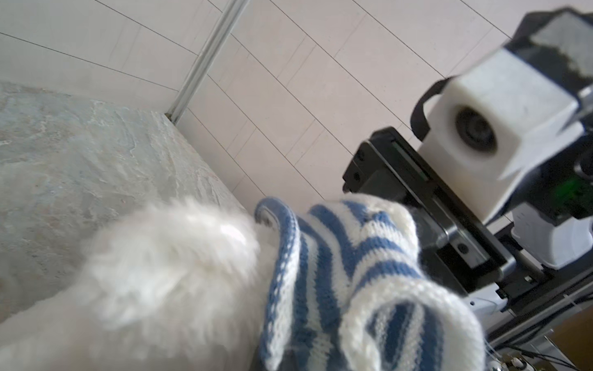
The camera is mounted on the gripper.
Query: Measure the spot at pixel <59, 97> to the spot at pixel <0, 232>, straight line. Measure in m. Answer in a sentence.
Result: The spot at pixel <59, 97> and the spot at pixel <0, 232> are 0.367 meters apart.
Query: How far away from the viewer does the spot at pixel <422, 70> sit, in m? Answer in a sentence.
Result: In camera coordinates, the spot at pixel <422, 70> has a depth of 0.685 meters.
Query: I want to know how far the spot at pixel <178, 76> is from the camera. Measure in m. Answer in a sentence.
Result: The depth at the spot at pixel <178, 76> is 0.826 meters.
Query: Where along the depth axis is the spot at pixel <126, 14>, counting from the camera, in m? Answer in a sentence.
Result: From the viewpoint of this photo, the spot at pixel <126, 14> is 0.599 meters away.
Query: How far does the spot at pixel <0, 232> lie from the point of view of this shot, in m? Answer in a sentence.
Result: In this image, the depth of the spot at pixel <0, 232> is roughly 0.304 meters.
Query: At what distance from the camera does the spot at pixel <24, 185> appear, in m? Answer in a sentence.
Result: The distance from the camera to the spot at pixel <24, 185> is 0.367 meters.
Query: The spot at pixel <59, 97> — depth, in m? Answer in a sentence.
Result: The estimated depth of the spot at pixel <59, 97> from the camera is 0.554 meters.
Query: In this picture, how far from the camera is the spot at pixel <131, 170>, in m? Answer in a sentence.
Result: From where the picture was taken, the spot at pixel <131, 170> is about 0.552 meters away.
